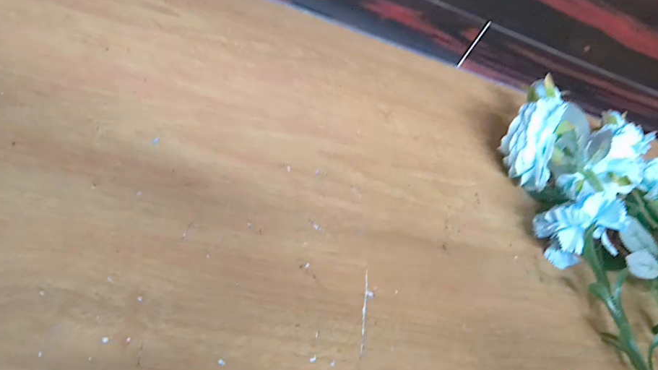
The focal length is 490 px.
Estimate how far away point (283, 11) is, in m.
0.454
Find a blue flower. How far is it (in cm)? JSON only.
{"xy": [578, 222], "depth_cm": 38.1}
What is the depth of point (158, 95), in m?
0.329
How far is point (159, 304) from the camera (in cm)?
24.9
